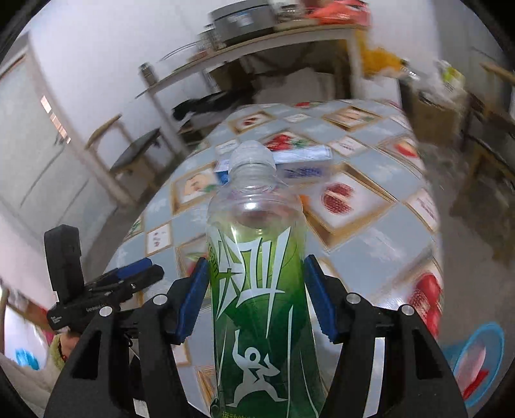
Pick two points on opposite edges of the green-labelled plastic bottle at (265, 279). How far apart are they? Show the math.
Physical size ≈ 5.4 cm
Opposite edges: (209, 281), (304, 279)
Size in pixels = √((304 - 209)² + (281 - 279)²) = 95 px
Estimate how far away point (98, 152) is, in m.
1.110
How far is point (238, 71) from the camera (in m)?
1.440
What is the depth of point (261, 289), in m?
0.094
